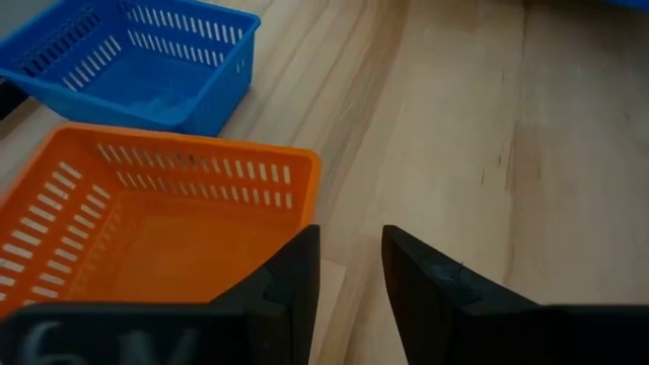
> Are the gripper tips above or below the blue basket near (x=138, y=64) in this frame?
In the frame, the gripper tips are below the blue basket near (x=138, y=64).
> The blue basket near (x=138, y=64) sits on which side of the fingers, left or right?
left
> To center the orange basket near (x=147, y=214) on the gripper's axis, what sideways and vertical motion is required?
Move the gripper 13.0 cm left and 3.7 cm down.
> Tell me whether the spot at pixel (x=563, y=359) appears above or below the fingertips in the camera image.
The spot at pixel (x=563, y=359) appears below the fingertips in the camera image.
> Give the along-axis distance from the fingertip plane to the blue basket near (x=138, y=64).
About 21.1 cm.
